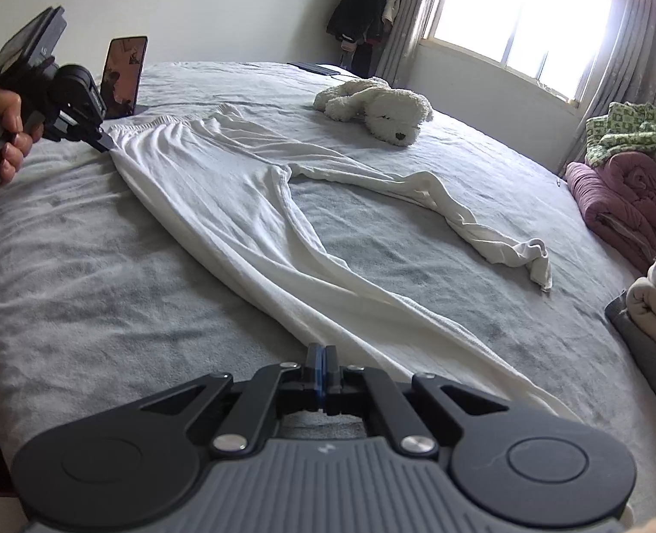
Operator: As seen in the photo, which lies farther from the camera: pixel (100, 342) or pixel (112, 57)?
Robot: pixel (112, 57)
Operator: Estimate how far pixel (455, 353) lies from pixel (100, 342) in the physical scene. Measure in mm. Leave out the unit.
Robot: 205
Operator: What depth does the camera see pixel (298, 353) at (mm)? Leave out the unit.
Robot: 173
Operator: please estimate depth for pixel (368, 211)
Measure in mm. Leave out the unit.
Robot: 339
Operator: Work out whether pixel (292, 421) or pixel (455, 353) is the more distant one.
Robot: pixel (455, 353)
